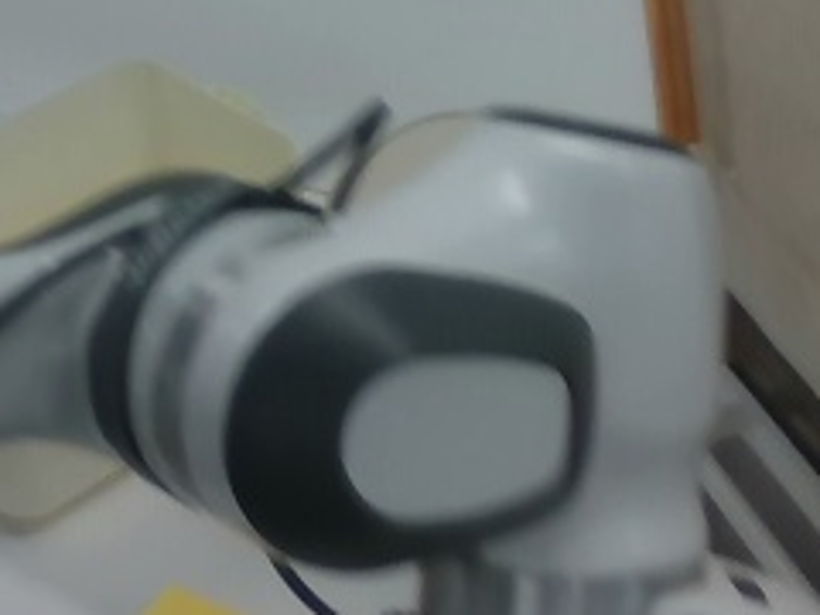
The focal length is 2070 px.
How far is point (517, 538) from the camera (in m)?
0.604
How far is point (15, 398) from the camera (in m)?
0.638
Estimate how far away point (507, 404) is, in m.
0.559
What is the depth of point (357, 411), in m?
0.544
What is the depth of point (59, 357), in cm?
64.0
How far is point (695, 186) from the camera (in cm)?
60.5
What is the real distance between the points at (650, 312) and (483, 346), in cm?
6.8
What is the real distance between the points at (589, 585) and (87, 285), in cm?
17.3
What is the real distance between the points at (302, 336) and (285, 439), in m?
0.027
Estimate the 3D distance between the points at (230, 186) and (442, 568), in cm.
13.6
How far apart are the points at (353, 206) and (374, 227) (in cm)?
1.9
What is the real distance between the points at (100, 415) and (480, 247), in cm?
13.1
